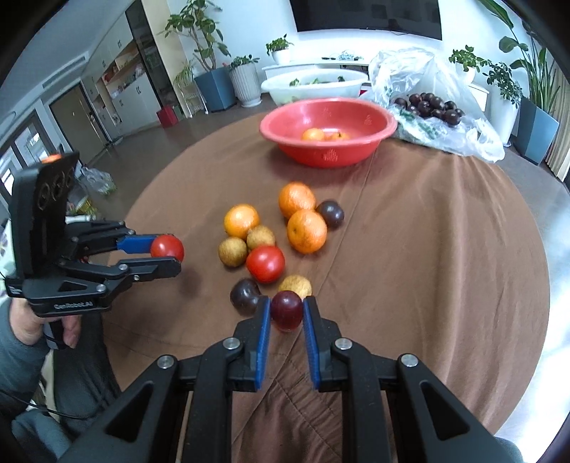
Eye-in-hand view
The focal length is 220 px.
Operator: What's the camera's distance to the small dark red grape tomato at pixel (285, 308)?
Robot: Close to 108 millimeters.
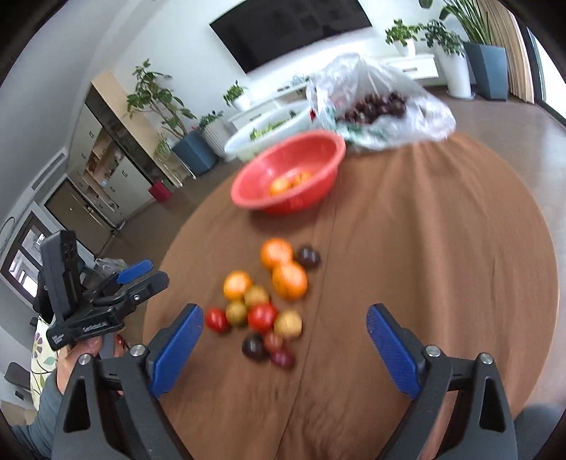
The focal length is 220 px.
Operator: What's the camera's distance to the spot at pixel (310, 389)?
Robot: Close to 156 millimeters.
